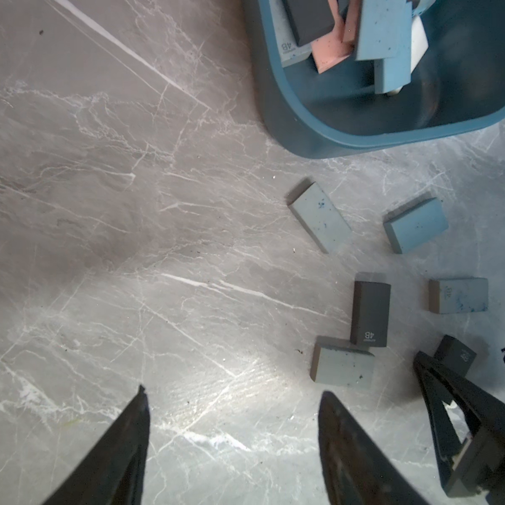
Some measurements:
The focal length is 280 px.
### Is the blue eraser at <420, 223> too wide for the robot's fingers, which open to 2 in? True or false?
false

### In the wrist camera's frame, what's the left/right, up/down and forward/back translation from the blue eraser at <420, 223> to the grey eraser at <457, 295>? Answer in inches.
1.3 in right, 2.1 in down, 0.2 in forward

